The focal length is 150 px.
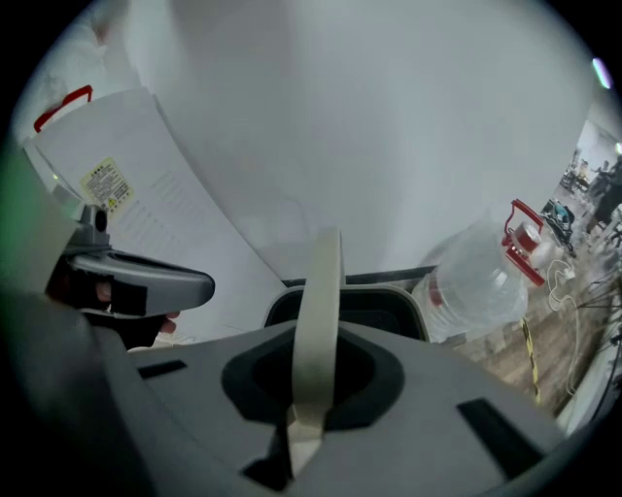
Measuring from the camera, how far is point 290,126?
19.0 cm

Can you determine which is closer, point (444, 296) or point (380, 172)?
point (380, 172)

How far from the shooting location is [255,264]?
45.4cm

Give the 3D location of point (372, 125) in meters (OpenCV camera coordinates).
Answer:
(0.094, -0.196, 0.184)

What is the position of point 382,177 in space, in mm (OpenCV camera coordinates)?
(137, -142, 261)

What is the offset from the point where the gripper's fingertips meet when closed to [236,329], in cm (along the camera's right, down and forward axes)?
(-19.3, 15.7, 21.7)

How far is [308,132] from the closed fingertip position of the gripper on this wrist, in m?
0.26

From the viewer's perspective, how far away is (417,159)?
8.67 inches

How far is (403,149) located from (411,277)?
1.885 ft

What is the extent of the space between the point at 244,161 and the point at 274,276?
0.44 meters

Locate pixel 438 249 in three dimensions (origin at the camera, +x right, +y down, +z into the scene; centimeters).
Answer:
(45.5, 0.6, 44.0)

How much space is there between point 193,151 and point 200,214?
0.13m

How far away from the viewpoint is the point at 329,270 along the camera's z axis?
0.348ft

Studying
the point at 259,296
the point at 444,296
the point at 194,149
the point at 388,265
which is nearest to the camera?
the point at 194,149

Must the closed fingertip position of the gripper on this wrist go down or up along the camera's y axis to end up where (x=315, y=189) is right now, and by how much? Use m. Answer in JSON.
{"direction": "up", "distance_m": 0.175}

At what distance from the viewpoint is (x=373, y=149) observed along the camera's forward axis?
21.7cm

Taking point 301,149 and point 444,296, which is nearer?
point 301,149

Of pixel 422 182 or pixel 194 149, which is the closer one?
pixel 194 149

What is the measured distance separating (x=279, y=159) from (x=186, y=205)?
0.20 meters

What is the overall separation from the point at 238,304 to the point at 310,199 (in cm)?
32.4

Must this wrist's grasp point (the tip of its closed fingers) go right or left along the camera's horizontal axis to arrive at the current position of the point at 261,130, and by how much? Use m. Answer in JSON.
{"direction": "left", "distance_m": 0.077}

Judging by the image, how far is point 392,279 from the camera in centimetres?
60.7

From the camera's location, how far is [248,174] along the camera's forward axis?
0.838 feet

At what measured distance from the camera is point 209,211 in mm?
285

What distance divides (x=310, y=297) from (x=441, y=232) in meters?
0.49

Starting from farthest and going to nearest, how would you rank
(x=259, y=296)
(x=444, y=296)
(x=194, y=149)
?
(x=259, y=296)
(x=444, y=296)
(x=194, y=149)

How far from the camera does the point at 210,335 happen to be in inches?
9.60
